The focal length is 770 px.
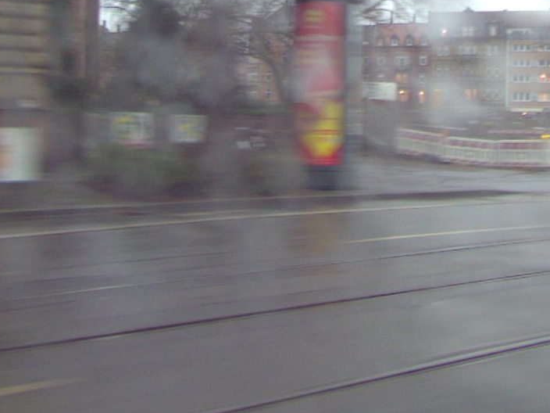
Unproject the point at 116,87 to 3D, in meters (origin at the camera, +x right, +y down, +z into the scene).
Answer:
(-5.25, -3.72, 24.87)

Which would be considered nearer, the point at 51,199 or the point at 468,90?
the point at 51,199

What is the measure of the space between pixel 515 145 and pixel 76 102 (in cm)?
1669

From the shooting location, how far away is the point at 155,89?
80.7ft

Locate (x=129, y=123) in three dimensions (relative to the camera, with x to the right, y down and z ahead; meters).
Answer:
(-4.37, -2.39, 22.74)

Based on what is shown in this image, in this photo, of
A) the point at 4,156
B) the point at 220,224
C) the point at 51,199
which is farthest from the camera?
the point at 220,224

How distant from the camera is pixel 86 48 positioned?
22416mm

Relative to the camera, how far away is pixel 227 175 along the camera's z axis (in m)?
15.6

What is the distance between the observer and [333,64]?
16.6 m

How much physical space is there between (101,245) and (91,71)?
9.16 metres

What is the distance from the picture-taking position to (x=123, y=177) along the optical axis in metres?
14.1

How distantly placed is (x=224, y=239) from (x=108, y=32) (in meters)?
12.1

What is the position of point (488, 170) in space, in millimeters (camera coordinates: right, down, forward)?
(8455, -1409, 30989)

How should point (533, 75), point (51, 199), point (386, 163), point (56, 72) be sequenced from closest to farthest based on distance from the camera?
1. point (51, 199)
2. point (56, 72)
3. point (533, 75)
4. point (386, 163)

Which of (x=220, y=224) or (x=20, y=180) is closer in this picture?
(x=20, y=180)

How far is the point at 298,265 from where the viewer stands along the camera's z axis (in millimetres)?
16956

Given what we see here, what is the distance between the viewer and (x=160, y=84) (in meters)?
24.9

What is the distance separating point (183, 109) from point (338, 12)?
358 inches

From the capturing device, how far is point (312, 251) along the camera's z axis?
16.9m

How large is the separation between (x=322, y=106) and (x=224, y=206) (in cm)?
372

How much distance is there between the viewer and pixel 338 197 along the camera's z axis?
16.1 meters

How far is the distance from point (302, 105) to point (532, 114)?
16383 mm

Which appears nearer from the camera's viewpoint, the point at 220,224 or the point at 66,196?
the point at 66,196
